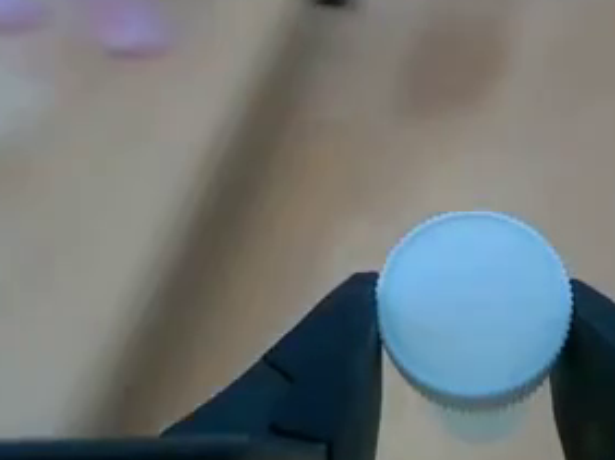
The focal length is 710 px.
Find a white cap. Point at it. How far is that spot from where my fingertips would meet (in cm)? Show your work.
Where the fingertips would meet: at (475, 315), depth: about 11.0 cm
White cap: at (474, 295), depth: about 9.4 cm
Forward = object depth - fingertip depth = 9.4 - 11.0 = -1.6 cm
Right of the fingertips: about -0.1 cm
Down from the fingertips: about -0.5 cm
Straight-line distance = sqrt(forward^2 + right^2 + down^2) = sqrt((-1.6)^2 + (-0.1)^2 + (-0.5)^2) = 1.7 cm
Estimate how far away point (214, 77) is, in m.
0.292
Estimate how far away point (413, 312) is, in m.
0.094
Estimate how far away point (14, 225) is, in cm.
26.1
